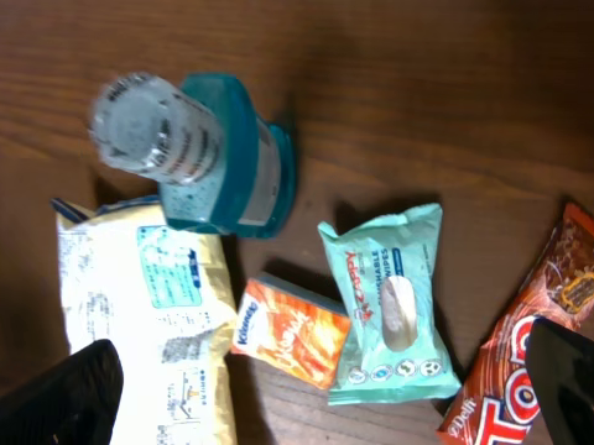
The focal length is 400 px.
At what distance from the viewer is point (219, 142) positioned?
0.149 m

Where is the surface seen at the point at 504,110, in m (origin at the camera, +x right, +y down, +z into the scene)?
(0.141, -0.076, 0.266)

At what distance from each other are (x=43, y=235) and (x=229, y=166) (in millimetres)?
242

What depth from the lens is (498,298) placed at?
0.260 meters

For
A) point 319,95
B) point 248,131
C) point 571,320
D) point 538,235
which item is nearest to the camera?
point 248,131

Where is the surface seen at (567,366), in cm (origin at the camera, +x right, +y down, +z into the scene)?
(5.4, 2.9, 7.7)

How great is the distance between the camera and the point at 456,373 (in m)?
0.263

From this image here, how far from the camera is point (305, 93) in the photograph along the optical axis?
0.293 metres

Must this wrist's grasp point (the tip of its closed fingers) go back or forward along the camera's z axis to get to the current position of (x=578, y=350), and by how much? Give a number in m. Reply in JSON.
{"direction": "back", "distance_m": 0.019}

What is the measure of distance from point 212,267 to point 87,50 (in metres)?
0.215

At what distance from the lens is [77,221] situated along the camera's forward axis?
0.275 metres

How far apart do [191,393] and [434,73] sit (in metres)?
0.270

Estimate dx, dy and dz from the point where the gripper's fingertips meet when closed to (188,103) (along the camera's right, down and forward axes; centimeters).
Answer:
(-3.8, -7.3, 3.5)

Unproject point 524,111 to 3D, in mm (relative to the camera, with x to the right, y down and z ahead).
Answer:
(154, -75, 264)

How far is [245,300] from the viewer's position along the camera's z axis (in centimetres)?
26.6

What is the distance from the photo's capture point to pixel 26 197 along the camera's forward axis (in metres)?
0.331

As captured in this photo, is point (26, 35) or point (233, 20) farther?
point (26, 35)

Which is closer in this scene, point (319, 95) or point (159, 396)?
point (159, 396)

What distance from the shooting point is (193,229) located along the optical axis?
17.2 cm

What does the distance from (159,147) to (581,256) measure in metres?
0.242

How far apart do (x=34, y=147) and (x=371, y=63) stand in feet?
0.910

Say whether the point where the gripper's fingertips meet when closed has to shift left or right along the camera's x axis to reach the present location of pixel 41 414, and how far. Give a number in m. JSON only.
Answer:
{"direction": "left", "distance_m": 0.047}

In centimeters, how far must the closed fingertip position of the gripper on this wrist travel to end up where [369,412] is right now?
20.8

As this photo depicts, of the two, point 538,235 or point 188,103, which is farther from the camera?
point 538,235

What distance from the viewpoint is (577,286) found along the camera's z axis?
0.230 metres

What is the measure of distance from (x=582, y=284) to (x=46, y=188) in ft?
1.274

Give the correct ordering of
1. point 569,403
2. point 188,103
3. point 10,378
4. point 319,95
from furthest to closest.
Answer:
point 10,378
point 319,95
point 188,103
point 569,403
